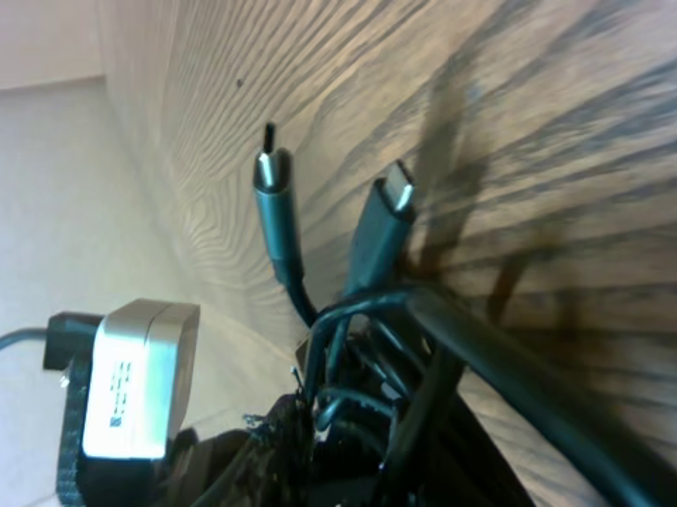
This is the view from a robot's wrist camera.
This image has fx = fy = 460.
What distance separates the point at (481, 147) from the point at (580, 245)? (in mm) 28 mm
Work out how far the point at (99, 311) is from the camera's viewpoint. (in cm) 78.2 cm
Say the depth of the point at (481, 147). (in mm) 94 mm
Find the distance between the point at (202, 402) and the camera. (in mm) 760 mm
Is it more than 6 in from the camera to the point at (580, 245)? nope
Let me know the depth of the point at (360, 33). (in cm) 11.5 cm
